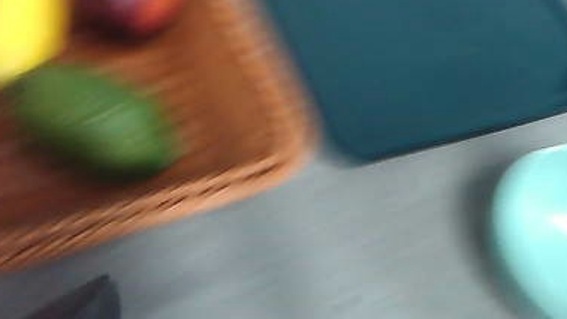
**From the avocado, is the banana down or up in the frame? Format: JSON**
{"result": "up"}

**Is the measured width of the avocado below 7 cm? Format: JSON**
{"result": true}

**Which way must the banana move to be centred horizontally in the photo, right or left? Format: JSON**
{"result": "right"}

**right or left: to end up in the horizontal centre of the frame, which way does the avocado move? Format: JSON**
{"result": "right"}

